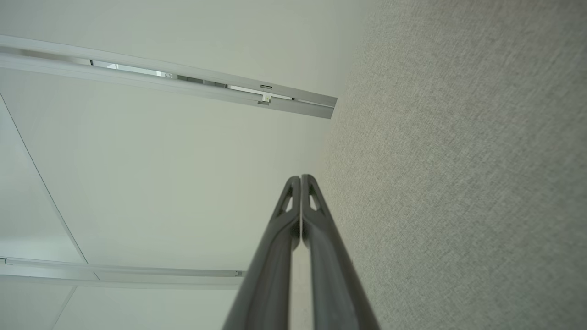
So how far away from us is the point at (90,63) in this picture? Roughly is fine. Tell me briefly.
In camera coordinates, the point at (90,63) has a depth of 615 millimeters.
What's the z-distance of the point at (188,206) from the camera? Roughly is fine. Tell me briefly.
Measured from the camera, the point at (188,206) is 942 millimeters away.
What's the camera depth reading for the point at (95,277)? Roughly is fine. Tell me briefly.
From the viewpoint of this photo, the point at (95,277) is 1174 millimeters away.
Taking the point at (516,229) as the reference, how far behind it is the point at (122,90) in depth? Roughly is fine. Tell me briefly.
Measured from the camera, the point at (122,90) sits behind the point at (516,229) by 545 millimeters.
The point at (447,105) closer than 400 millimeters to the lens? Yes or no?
Yes.
